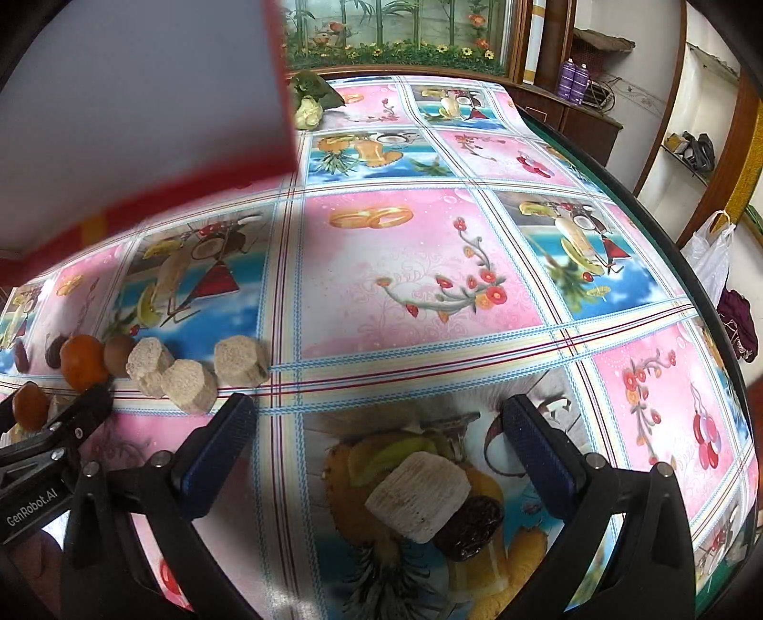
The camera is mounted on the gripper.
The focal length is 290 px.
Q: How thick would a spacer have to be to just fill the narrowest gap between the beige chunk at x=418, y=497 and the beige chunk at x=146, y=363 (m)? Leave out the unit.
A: 0.102
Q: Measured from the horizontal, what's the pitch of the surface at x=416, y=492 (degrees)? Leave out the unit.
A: 7
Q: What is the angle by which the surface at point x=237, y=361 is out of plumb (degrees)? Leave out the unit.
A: 82
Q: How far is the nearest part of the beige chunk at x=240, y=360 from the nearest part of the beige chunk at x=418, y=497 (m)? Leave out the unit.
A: 0.065
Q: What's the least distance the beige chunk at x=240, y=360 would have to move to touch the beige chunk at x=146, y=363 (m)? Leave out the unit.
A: 0.027
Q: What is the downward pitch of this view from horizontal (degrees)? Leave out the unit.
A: 54
